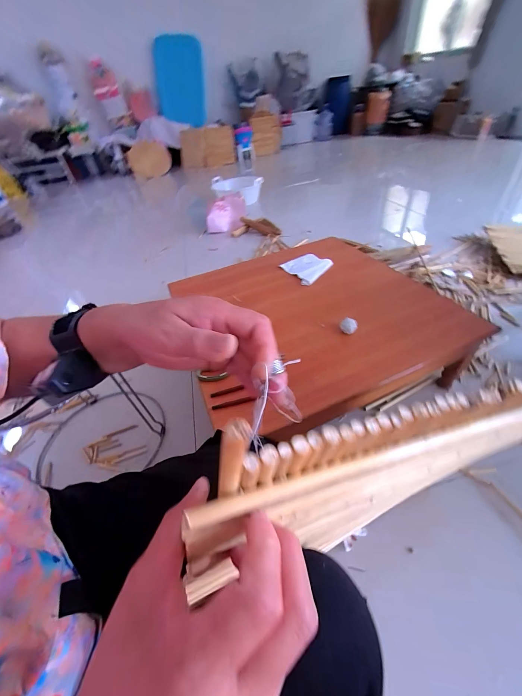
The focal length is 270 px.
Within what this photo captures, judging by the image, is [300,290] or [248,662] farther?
[300,290]

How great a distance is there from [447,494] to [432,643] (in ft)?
0.831

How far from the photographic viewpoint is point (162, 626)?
0.378ft

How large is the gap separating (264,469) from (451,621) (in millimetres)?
597

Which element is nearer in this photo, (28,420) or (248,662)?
(248,662)

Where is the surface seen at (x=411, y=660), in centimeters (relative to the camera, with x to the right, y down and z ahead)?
(23.5, 48.7, 42.1)

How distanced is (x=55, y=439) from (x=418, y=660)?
0.972 meters

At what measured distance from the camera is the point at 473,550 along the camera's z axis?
516 millimetres

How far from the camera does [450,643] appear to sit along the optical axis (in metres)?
0.428

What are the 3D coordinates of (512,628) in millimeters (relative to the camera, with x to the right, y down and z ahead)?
(406, 451, 433)

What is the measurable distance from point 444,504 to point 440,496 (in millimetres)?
14

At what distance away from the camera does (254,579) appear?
10.9 cm

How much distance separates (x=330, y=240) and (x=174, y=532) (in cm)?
115.1

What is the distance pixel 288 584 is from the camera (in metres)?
0.119

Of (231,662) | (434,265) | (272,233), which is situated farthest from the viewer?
(272,233)

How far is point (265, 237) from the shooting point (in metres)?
1.785

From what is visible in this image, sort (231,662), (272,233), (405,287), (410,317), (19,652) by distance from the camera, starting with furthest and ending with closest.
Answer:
(272,233), (405,287), (410,317), (19,652), (231,662)

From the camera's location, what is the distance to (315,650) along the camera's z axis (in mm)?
200

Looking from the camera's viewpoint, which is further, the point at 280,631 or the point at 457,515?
the point at 457,515

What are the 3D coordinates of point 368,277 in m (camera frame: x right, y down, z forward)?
(0.339, -0.224, 0.852)

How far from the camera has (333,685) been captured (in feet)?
0.613

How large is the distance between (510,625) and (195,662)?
0.640 metres

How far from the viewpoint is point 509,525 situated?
0.533m
